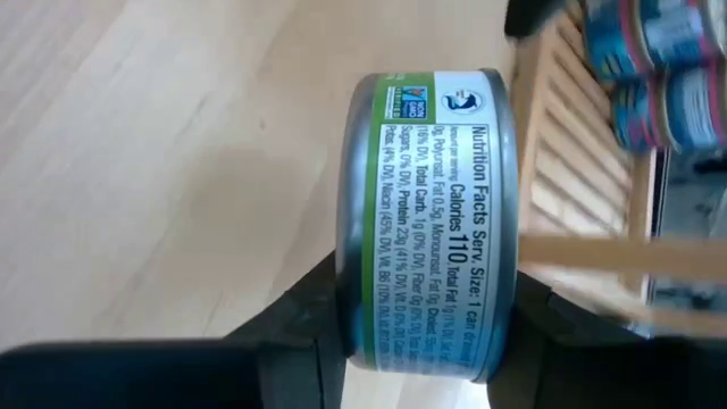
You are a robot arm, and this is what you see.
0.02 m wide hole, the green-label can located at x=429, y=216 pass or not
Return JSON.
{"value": false}
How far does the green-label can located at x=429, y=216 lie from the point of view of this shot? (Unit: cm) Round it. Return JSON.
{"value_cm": 8}
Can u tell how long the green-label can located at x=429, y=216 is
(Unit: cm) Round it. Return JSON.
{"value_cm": 7}
